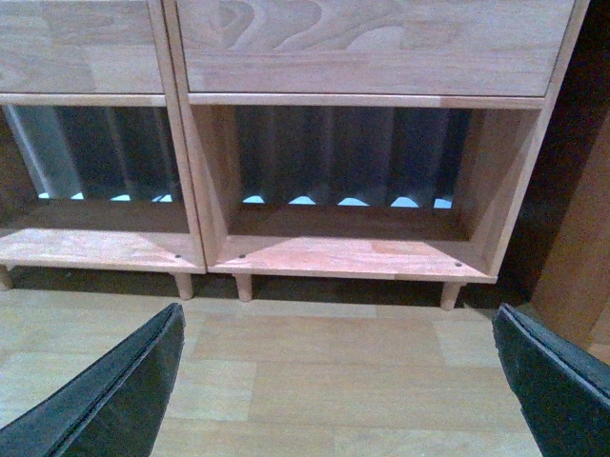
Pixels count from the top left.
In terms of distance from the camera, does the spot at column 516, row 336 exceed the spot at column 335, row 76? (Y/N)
N
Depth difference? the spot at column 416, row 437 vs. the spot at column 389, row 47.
8.7 centimeters
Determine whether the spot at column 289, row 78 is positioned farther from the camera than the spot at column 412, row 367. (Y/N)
N
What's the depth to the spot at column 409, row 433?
63.0 centimeters
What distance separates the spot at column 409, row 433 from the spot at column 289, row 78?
60.7 centimeters
